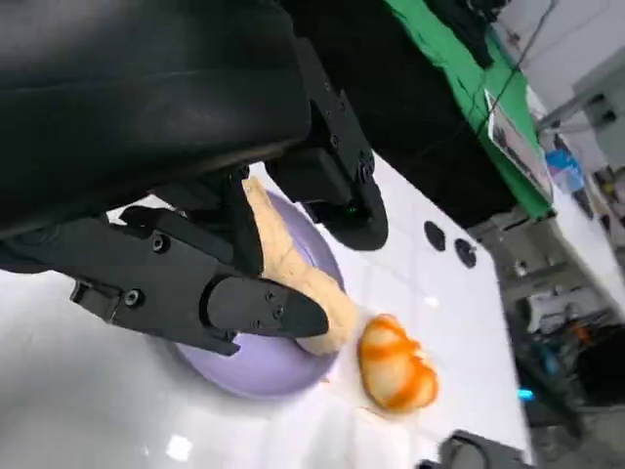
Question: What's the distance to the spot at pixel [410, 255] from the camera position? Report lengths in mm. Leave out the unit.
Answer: 565

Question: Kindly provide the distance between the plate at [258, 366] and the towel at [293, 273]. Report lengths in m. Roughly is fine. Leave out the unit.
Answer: 0.08

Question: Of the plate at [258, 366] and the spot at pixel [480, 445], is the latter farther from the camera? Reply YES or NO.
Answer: NO

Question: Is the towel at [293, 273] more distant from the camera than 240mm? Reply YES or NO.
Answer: YES

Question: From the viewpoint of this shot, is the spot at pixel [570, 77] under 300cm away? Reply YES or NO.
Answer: YES

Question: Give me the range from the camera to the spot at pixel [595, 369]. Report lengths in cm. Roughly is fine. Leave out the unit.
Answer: 220

